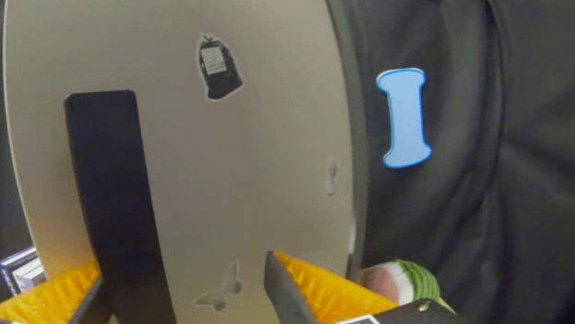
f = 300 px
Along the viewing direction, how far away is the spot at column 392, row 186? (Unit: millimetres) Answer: 895 millimetres.
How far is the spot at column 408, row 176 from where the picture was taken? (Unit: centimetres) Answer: 88.8 centimetres.
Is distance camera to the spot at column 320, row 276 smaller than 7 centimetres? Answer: No.
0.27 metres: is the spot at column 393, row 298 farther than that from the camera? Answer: Yes.
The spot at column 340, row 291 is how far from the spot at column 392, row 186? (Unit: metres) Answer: 0.834 metres.
